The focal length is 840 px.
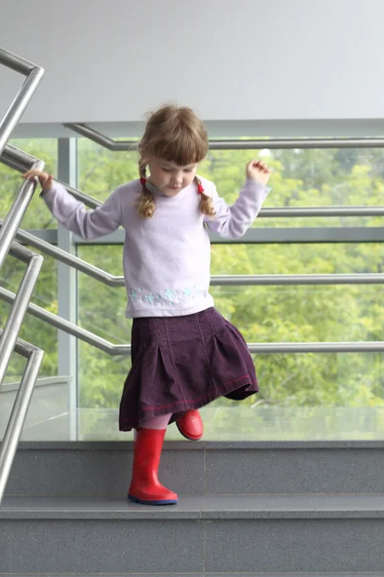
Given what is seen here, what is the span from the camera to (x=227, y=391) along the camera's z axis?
1941 millimetres

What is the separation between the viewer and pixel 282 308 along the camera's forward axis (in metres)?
3.54

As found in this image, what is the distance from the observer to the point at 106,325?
3.60m

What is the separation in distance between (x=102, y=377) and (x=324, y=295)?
995 millimetres

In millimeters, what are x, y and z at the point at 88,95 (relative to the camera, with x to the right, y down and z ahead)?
(-311, -580, 2530)

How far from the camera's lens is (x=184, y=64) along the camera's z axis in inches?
99.3

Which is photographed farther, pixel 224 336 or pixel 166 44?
pixel 166 44

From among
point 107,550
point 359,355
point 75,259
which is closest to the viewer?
point 107,550

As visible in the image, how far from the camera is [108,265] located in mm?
3580

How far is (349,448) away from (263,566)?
0.35m

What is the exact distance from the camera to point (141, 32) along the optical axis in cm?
254

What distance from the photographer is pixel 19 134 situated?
275 centimetres

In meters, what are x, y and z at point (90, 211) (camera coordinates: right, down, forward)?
(-0.24, -0.18, 2.02)

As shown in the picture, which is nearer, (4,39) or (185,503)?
(185,503)

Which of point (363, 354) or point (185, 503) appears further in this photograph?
point (363, 354)

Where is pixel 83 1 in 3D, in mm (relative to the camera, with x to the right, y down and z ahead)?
(-328, -867, 2547)

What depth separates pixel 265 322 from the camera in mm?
3547

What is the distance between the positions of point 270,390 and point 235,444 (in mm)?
1615

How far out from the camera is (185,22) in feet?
8.30

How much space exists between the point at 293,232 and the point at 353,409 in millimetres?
934

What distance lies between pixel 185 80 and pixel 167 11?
0.22 m

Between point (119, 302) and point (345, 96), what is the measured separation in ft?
4.84

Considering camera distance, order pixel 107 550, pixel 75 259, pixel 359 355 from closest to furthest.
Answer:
pixel 107 550 < pixel 75 259 < pixel 359 355
